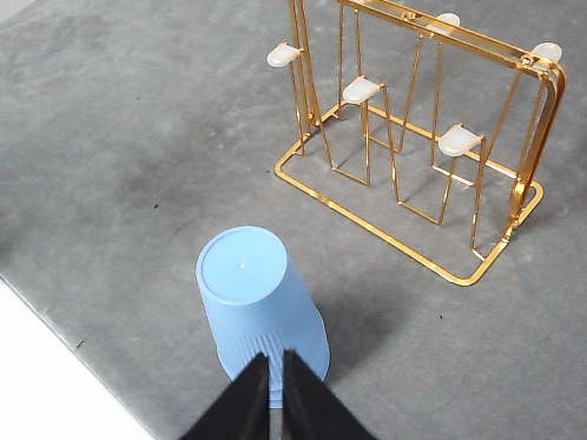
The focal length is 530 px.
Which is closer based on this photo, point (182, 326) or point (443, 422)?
point (443, 422)

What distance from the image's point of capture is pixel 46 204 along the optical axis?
572 millimetres

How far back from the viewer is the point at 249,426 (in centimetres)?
8.7

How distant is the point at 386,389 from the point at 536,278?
0.507 feet

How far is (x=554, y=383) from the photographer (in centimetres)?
38.8

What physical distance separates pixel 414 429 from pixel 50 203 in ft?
1.425

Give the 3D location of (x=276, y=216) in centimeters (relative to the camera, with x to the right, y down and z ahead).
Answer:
(-1.7, -0.3, 51.7)

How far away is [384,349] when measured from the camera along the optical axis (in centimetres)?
42.1

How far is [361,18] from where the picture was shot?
680 millimetres

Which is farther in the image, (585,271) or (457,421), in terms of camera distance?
(585,271)

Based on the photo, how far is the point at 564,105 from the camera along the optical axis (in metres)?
0.544

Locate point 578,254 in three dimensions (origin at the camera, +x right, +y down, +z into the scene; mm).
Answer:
(233, 28, 447)

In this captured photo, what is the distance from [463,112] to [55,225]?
440 mm

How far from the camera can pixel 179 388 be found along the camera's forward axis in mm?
427

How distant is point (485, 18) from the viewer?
25.34 inches

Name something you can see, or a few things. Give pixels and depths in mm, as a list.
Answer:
- cup holder (416,126): 557 mm

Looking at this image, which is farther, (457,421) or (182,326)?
(182,326)

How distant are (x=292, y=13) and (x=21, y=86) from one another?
0.434 metres
